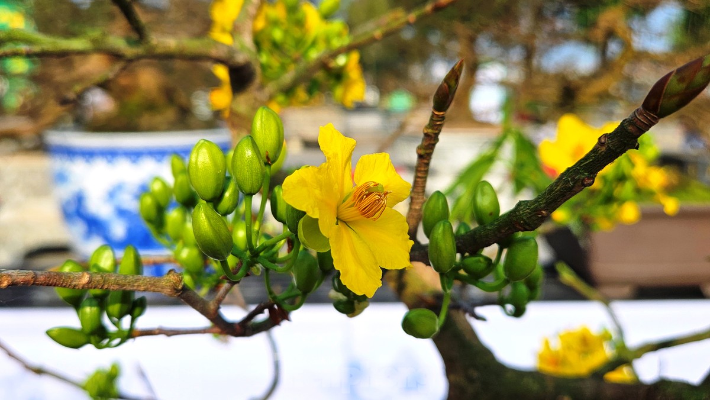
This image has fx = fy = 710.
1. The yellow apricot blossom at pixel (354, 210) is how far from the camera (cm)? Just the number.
16.9
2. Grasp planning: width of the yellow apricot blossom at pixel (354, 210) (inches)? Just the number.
1.5
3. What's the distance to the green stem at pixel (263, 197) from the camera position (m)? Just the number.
0.175
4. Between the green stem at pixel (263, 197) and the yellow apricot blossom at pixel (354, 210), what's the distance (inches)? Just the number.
0.9
